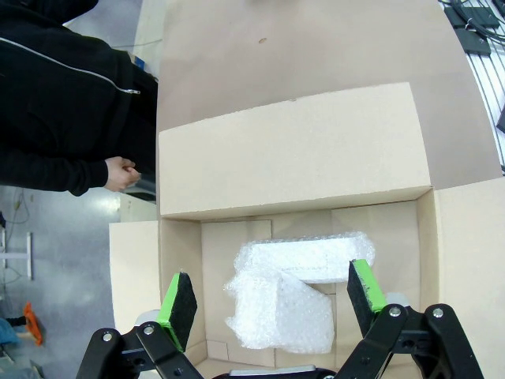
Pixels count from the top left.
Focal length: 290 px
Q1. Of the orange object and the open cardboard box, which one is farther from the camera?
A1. The orange object.

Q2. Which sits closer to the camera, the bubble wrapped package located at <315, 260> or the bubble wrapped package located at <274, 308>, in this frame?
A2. The bubble wrapped package located at <274, 308>.

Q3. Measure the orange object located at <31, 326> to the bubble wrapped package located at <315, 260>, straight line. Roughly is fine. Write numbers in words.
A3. Three thousand one hundred millimetres.

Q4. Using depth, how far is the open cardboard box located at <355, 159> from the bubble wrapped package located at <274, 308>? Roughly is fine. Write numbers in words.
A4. One hundred seventy-six millimetres.

